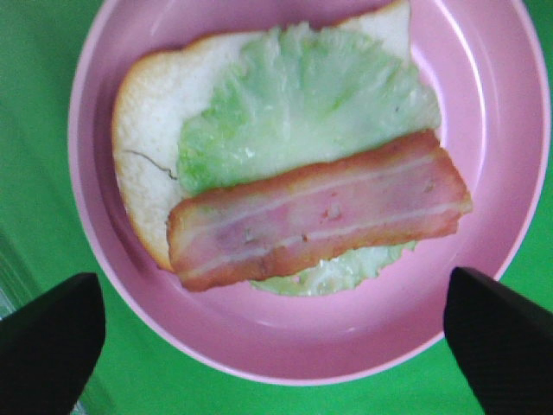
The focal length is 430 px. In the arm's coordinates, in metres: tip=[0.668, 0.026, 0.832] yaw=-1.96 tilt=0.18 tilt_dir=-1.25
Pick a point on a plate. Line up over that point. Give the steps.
Plate: pixel (475, 49)
Where the gripper would land: (250, 223)
Gap right in the picture ~ 0.107 m
Gap up in the picture ~ 0.076 m
Picture right, in the arm's axes = (cos(yaw), sin(yaw)) = (cos(-1.96), sin(-1.96)) = (-0.379, -0.925)
Picture up, in the arm's axes = (-sin(yaw), cos(yaw)) = (0.925, -0.379)
Move = gap right * picture right + gap up * picture up = 0.107 * (-0.379, -0.925) + 0.076 * (0.925, -0.379) = (0.030, -0.128) m
New position = tip + move = (0.668, 0.026) + (0.030, -0.128) = (0.698, -0.102) m
Length of the move = sqrt(0.030**2 + (-0.128)**2) = 0.131 m
Lined up before the move (within 0.02 m)? 0.131 >= 0.02, so no
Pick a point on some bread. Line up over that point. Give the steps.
Bread: pixel (166, 88)
Where the gripper would land: (250, 223)
Gap right in the picture ~ -0.034 m
Gap up in the picture ~ 0.056 m
Picture right, in the arm's axes = (cos(yaw), sin(yaw)) = (cos(-1.96), sin(-1.96)) = (-0.379, -0.925)
Picture up, in the arm's axes = (-sin(yaw), cos(yaw)) = (0.925, -0.379)
Move = gap right * picture right + gap up * picture up = -0.034 * (-0.379, -0.925) + 0.056 * (0.925, -0.379) = (0.065, 0.010) m
New position = tip + move = (0.668, 0.026) + (0.065, 0.010) = (0.733, 0.036) m
Length of the move = sqrt(0.065**2 + 0.010**2) = 0.066 m
Lined up before the move (within 0.02 m)? 0.066 >= 0.02, so no
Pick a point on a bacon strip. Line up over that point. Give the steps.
Bacon strip: pixel (400, 192)
Where the gripper would land: (250, 223)
Gap right in the picture ~ 0.070 m
Gap up in the picture ~ 0.012 m
Picture right, in the arm's axes = (cos(yaw), sin(yaw)) = (cos(-1.96), sin(-1.96)) = (-0.379, -0.925)
Picture up, in the arm's axes = (-sin(yaw), cos(yaw)) = (0.925, -0.379)
Move = gap right * picture right + gap up * picture up = 0.070 * (-0.379, -0.925) + 0.012 * (0.925, -0.379) = (-0.015, -0.069) m
New position = tip + move = (0.668, 0.026) + (-0.015, -0.069) = (0.653, -0.043) m
Length of the move = sqrt((-0.015)**2 + (-0.069)**2) = 0.071 m
Lined up before the move (within 0.02 m)? 0.071 >= 0.02, so no
